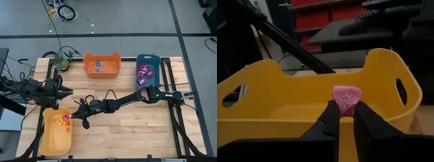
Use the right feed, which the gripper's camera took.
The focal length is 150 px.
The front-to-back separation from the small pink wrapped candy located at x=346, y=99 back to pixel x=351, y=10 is 75.5 in.
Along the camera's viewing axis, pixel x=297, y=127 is 5.3 in out.
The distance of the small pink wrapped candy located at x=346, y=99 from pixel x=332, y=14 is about 86.9 in.
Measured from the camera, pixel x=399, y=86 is 12.3 in away.
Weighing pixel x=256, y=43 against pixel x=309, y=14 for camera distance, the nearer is pixel x=256, y=43.
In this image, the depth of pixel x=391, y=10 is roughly 21.1 in.
